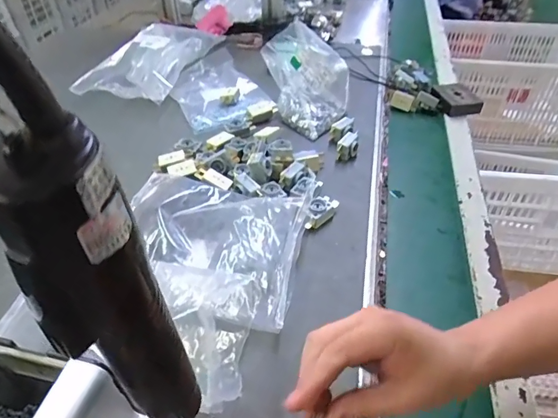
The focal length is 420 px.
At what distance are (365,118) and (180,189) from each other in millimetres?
355

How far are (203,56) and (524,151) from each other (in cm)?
121.6

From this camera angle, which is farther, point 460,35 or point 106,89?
point 460,35

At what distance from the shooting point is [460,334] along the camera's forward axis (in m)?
0.305

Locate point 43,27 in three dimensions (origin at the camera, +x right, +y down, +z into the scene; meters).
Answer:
(-1.178, -0.905, 2.081)

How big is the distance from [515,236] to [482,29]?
1.185m

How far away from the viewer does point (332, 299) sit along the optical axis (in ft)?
1.483

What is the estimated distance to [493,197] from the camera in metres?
0.905

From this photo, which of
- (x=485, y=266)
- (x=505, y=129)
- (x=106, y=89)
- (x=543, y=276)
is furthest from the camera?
(x=505, y=129)

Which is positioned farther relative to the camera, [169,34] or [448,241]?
[169,34]

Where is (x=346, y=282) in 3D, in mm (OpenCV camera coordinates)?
(74, 82, 462)

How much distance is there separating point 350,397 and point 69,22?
2511 millimetres

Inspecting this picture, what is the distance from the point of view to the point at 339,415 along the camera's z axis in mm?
256

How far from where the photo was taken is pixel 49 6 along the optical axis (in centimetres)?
208.2

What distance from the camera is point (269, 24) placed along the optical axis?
3.082 feet

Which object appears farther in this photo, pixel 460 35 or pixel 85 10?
pixel 85 10

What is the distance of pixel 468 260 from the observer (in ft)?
1.701

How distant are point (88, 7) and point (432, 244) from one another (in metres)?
2.458

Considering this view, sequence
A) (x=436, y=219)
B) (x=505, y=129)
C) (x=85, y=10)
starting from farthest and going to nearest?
(x=85, y=10) > (x=505, y=129) > (x=436, y=219)

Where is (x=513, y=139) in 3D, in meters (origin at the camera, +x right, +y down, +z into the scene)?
(0.834, -0.246, 1.481)

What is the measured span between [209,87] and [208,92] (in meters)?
0.015

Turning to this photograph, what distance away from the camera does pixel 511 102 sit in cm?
143.2

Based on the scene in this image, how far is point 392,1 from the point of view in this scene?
1192 millimetres
